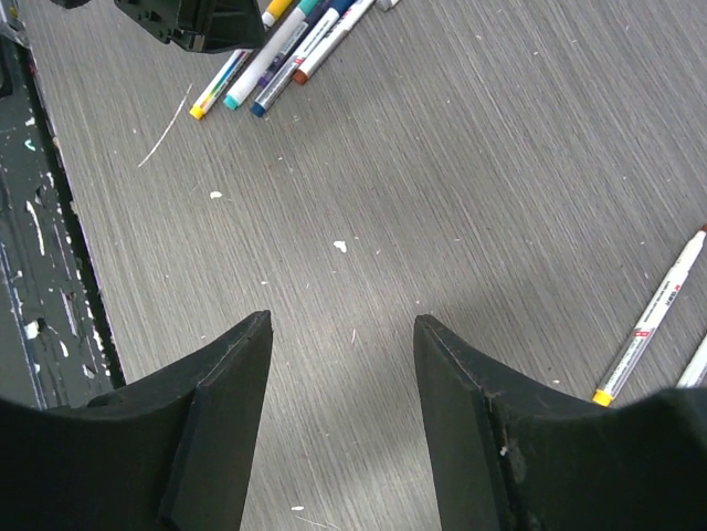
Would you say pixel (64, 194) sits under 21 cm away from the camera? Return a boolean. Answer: false
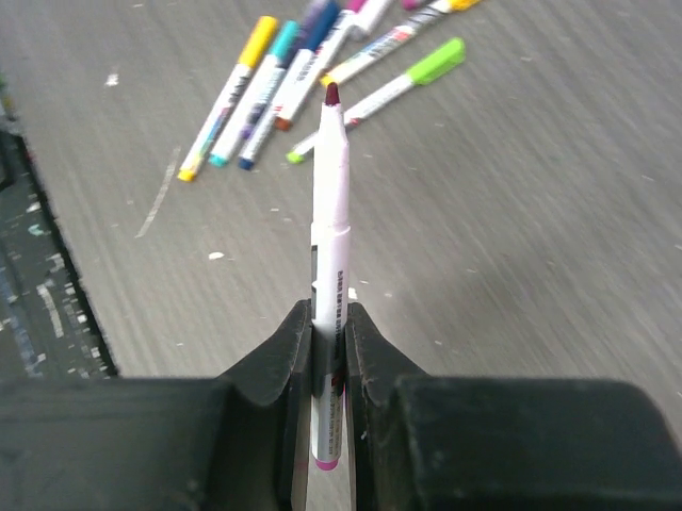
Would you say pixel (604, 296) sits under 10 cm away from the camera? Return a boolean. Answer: false
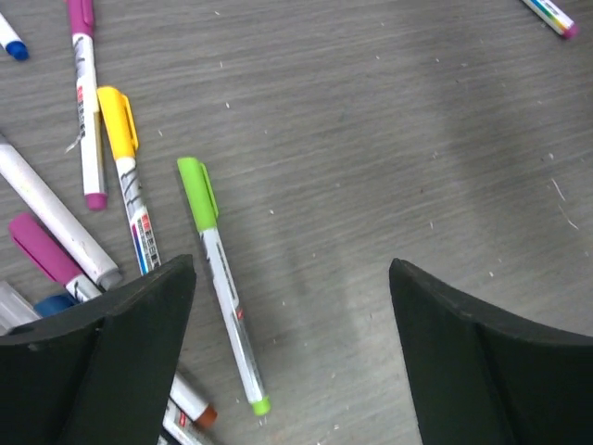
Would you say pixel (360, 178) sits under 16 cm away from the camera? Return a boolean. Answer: false
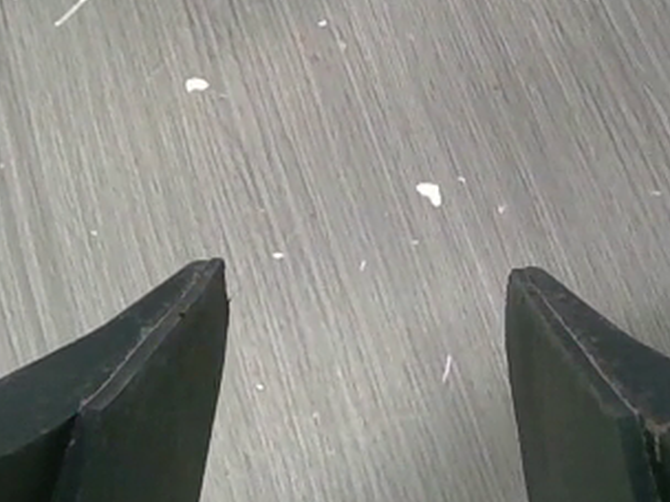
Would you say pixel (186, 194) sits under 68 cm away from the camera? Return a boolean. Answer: true
